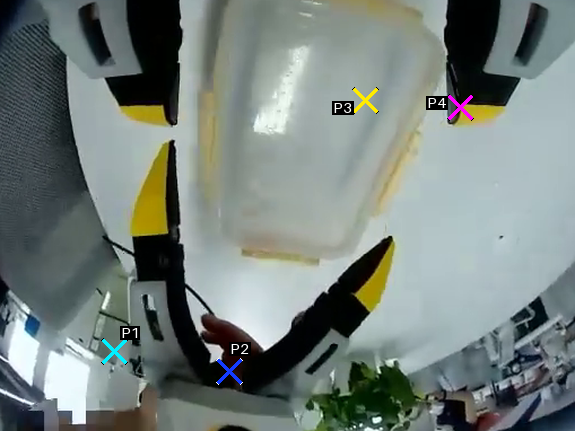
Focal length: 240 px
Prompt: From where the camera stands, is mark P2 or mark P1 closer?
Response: Mark P2.

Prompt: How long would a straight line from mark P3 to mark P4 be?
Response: 0.105 metres.

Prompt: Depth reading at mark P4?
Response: 0.074 metres.

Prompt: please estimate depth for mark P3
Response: 0.168 metres.

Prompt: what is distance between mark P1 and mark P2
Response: 3.928 metres.

